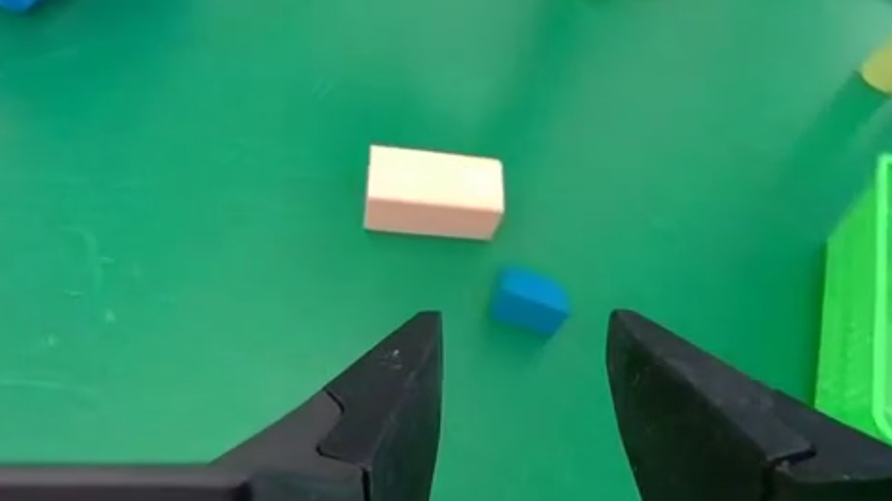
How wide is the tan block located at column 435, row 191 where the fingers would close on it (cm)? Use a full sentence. For the tan block located at column 435, row 191, the width is 3.8cm.
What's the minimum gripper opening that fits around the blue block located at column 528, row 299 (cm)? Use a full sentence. Width-wise, the blue block located at column 528, row 299 comes in at 3.2cm.
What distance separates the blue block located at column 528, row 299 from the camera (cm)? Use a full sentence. Seen from the camera, the blue block located at column 528, row 299 lies at a depth of 25.8cm.
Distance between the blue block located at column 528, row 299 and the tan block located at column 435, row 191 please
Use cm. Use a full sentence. The distance of the blue block located at column 528, row 299 from the tan block located at column 435, row 191 is about 6.2cm.
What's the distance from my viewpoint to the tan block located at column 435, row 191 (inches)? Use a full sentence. The tan block located at column 435, row 191 is at a depth of 10.6in.
